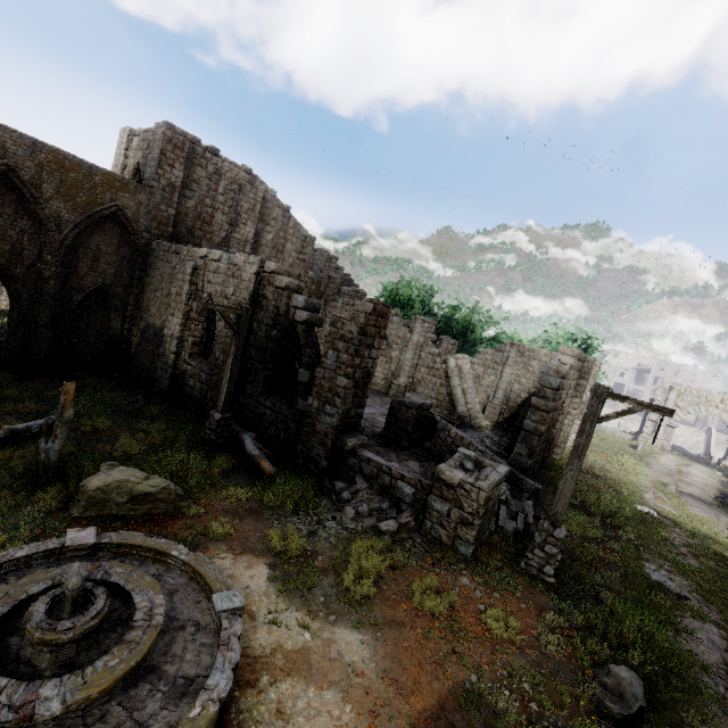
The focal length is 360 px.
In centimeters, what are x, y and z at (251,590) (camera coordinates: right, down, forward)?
(-194, 393, 630)

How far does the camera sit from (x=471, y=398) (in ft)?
77.3

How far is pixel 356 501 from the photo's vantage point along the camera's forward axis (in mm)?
9633

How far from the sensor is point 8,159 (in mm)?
14305

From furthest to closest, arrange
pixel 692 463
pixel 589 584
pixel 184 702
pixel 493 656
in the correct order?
pixel 692 463 > pixel 589 584 > pixel 493 656 > pixel 184 702

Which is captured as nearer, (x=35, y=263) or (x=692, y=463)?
(x=35, y=263)

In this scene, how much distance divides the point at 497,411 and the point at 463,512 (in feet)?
63.4

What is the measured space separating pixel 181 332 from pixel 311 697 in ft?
50.4

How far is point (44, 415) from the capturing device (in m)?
12.0

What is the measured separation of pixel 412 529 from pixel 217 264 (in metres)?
13.0

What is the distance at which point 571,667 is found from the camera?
6.32 m

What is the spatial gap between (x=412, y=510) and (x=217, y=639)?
5464mm

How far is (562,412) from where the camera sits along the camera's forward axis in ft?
58.3

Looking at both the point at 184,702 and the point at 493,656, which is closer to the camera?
the point at 184,702

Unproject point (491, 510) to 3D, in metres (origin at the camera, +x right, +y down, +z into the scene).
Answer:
(3.25, 3.71, 9.23)

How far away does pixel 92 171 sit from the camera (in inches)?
655

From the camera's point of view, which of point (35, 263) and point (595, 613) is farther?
point (35, 263)

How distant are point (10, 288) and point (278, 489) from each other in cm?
1574

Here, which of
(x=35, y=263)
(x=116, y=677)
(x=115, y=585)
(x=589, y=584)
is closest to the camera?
(x=116, y=677)

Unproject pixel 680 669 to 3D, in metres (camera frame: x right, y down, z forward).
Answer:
(5.95, 5.74, 6.84)

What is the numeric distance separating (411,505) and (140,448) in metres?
8.14

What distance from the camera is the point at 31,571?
5301mm

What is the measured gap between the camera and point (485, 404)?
27.8 meters
